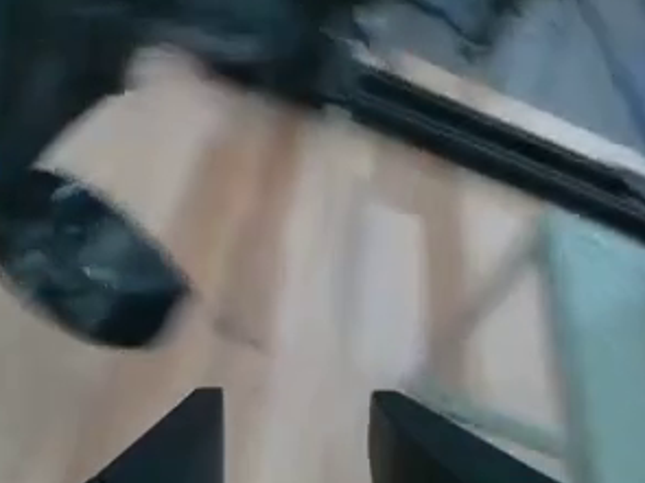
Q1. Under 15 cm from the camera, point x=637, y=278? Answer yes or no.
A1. no

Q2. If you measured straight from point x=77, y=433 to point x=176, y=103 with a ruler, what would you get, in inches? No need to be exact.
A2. The distance is about 12 in.

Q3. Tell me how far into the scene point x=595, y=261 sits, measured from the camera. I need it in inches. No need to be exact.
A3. Roughly 13 in.

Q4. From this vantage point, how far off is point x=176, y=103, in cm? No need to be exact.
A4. Around 53 cm.

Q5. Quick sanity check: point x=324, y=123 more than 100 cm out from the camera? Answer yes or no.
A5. no

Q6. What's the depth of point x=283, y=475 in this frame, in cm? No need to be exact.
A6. That's 34 cm.

